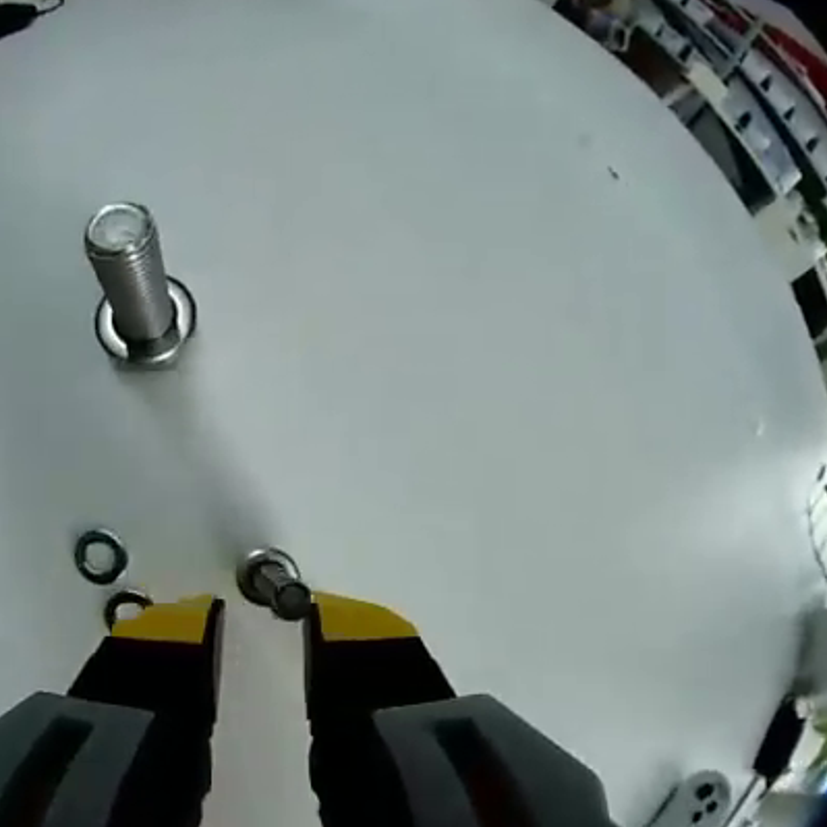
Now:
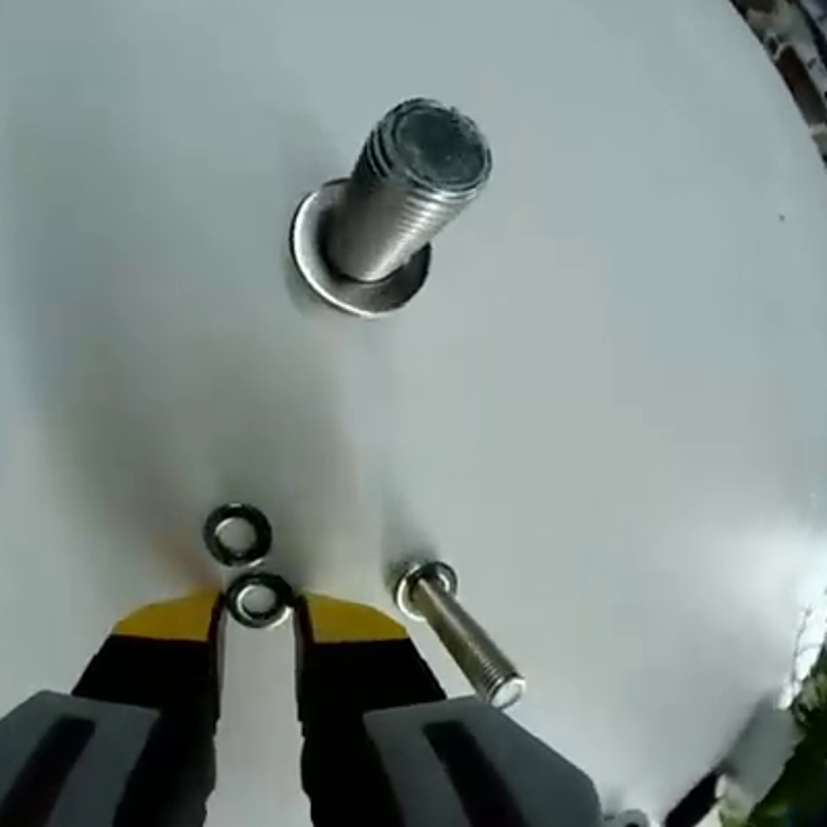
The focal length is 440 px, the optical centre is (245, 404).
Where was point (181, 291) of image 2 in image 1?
[41, 381]
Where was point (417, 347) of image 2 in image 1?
[217, 385]
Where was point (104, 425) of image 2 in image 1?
out of view
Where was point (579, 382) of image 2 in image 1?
[384, 377]
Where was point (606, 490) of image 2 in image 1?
[454, 462]
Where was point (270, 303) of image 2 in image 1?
[101, 377]
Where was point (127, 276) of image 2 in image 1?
[5, 377]
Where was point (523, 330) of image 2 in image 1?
[312, 350]
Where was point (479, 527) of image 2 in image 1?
[317, 519]
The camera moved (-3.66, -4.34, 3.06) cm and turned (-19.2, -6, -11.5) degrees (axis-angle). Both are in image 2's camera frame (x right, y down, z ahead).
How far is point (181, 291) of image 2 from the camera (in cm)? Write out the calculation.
Match in image 1: (41, 381)
Lens distortion: too large to triangulate
Estimated depth ≈ 12.1 cm
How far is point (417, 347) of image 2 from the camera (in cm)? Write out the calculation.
Match in image 1: (217, 385)
Lens distortion: too large to triangulate
Estimated depth ≈ 12.0 cm
